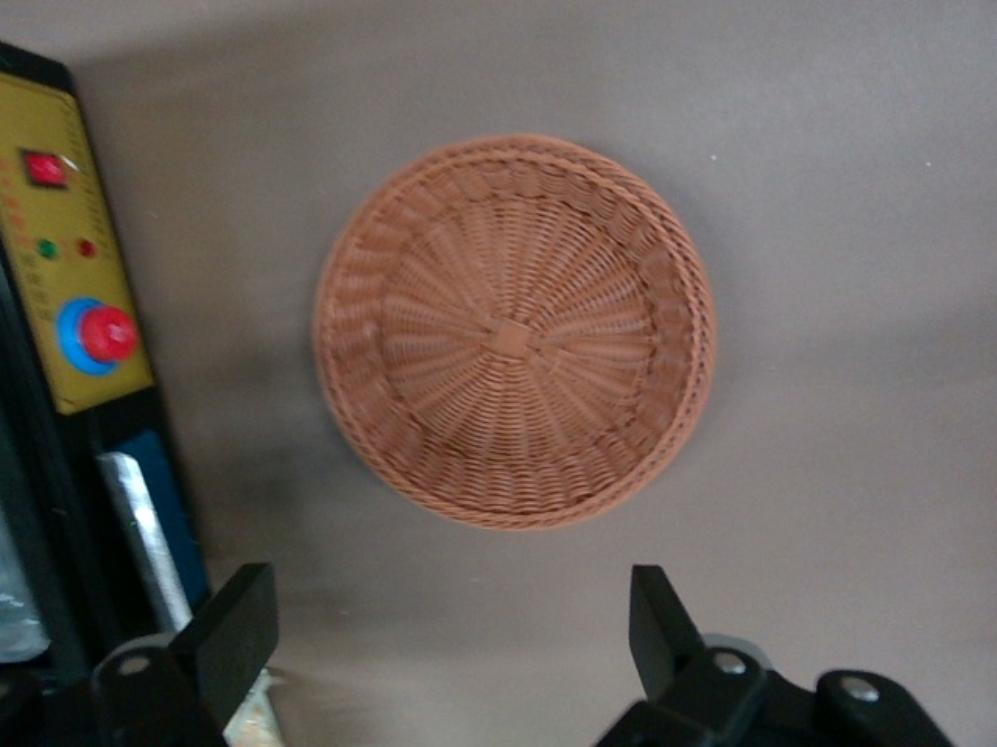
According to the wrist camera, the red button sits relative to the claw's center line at 0.040 m up.
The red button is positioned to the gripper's left.
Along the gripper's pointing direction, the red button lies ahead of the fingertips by 0.295 m.
